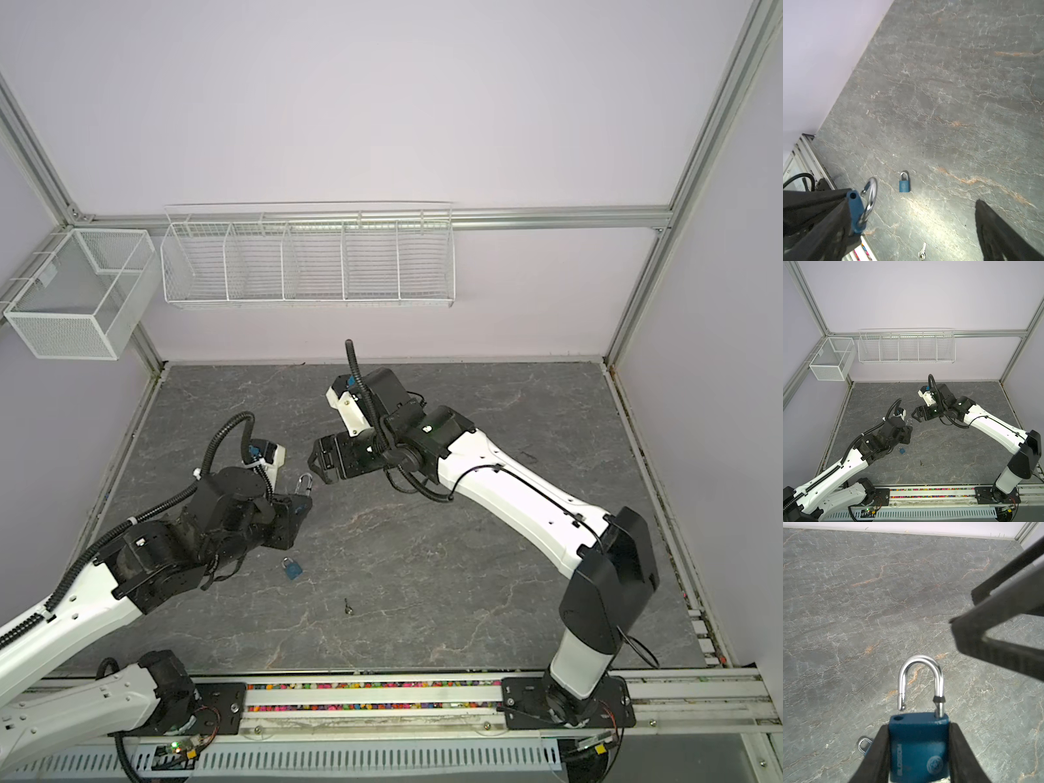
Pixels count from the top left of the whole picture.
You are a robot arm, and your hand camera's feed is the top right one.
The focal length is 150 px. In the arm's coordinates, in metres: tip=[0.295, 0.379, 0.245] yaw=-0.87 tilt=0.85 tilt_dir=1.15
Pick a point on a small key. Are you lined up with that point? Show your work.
Small key: pixel (922, 249)
Where the gripper would land if it went straight down: (962, 182)
Gap right in the image ≈ -0.090 m
Gap up in the image ≈ -0.125 m
Image right, in the arm's axes = (cos(yaw), sin(yaw)) = (cos(-0.87), sin(-0.87)) = (0.645, -0.764)
Image up, in the arm's axes = (-sin(yaw), cos(yaw)) = (0.764, 0.645)
Move = gap right × image right + gap up × image up = -0.090 × (0.645, -0.764) + (-0.125) × (0.764, 0.645) = (-0.154, -0.012) m
Goal = tip + move = (0.295, 0.379) + (-0.154, -0.012) = (0.141, 0.367) m
Length of the move = √((-0.154)² + (-0.012)²) = 0.154 m
Lined up (within 0.02 m)? 0.154 ≥ 0.02, so no
